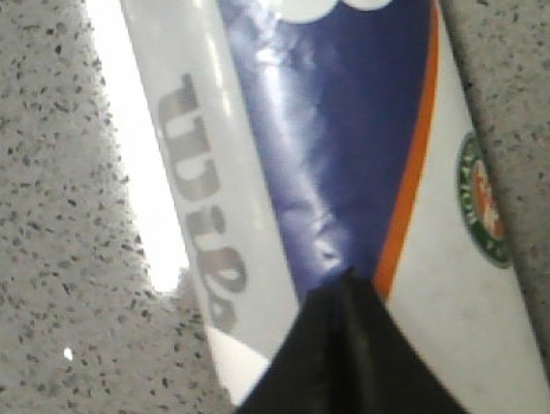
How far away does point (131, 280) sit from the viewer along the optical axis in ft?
0.645

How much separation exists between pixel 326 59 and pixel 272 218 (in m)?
0.029

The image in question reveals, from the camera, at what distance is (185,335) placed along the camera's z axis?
197 mm

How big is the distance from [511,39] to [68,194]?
0.429ft

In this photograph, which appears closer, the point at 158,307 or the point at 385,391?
the point at 385,391

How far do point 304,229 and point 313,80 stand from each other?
26 millimetres

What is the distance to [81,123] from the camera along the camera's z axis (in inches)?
7.60

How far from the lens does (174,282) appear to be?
0.195 metres

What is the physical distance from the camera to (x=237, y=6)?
0.117 meters

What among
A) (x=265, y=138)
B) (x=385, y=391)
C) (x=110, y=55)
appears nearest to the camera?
(x=385, y=391)

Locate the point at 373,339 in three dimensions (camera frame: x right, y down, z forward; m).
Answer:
(0.014, 0.018, 0.094)

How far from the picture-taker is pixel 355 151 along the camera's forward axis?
0.383 feet

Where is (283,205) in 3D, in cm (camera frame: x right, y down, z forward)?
(0.1, 0.0, 11.9)

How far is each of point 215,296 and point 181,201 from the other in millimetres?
19

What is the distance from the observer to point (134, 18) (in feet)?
0.436

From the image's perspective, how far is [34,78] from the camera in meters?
0.193

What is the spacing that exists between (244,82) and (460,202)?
0.045 meters

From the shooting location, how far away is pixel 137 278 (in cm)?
19.6

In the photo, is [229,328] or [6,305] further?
[6,305]

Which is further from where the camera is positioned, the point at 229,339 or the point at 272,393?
the point at 229,339

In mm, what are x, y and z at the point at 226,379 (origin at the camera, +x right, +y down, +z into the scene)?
(-9, 33, 137)

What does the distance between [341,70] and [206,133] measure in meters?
0.028

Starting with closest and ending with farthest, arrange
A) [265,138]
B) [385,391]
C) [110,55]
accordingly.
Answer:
1. [385,391]
2. [265,138]
3. [110,55]
